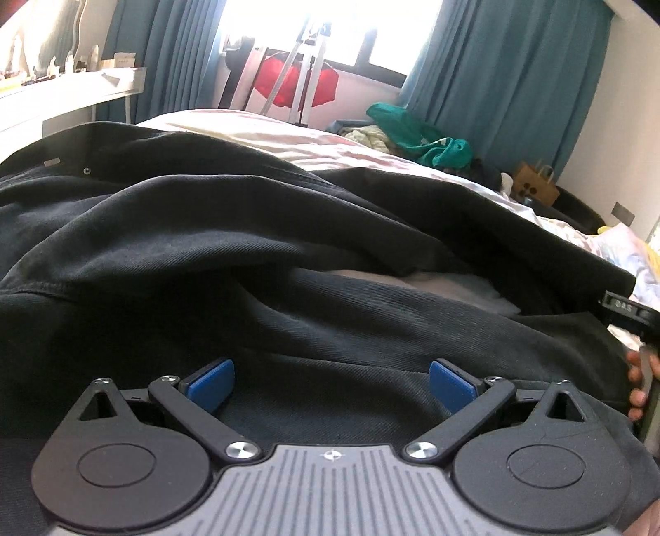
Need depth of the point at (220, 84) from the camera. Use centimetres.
139.6 centimetres.
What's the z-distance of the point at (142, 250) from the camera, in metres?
I'd say 0.153 metres.
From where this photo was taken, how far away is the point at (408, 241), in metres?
About 0.276 metres.
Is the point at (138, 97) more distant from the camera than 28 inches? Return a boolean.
true
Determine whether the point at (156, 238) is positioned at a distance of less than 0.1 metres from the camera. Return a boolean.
false
